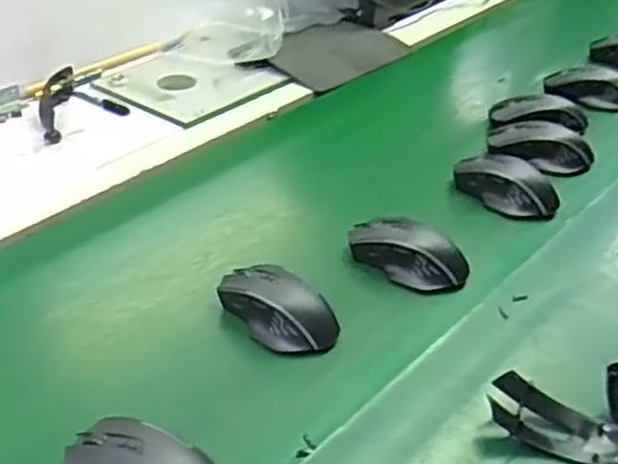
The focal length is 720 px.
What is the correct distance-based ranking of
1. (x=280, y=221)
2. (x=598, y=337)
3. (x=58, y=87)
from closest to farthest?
(x=598, y=337), (x=280, y=221), (x=58, y=87)

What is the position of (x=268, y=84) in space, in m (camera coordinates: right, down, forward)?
(-0.064, -0.204, 1.030)

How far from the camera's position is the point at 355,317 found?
2.132 ft

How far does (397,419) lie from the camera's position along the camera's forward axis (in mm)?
542

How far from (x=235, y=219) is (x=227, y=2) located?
532 mm

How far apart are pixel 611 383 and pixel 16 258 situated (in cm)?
52.4

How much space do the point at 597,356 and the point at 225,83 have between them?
2.067 feet

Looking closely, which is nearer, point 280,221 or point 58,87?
point 280,221

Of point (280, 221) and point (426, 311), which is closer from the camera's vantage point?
point (426, 311)

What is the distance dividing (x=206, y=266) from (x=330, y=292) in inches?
4.84

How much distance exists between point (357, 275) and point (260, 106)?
0.362 m

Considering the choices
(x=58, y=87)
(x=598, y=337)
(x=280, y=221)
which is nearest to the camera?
(x=598, y=337)

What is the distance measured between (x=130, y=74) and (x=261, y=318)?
56.5 centimetres

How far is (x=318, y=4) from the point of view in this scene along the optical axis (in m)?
1.205

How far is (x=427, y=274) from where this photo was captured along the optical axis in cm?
68.9

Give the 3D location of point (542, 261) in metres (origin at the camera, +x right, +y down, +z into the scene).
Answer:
(0.214, 0.031, 0.716)

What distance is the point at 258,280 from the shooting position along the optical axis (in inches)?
24.68

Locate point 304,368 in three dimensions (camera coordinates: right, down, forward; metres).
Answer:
(-0.006, 0.115, 0.597)

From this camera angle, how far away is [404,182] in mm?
874

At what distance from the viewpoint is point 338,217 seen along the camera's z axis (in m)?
0.797

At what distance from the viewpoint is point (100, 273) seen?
67.6 cm

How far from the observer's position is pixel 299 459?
512 millimetres
